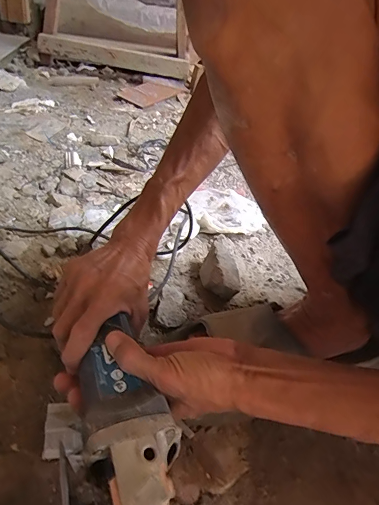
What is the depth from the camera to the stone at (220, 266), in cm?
55.2
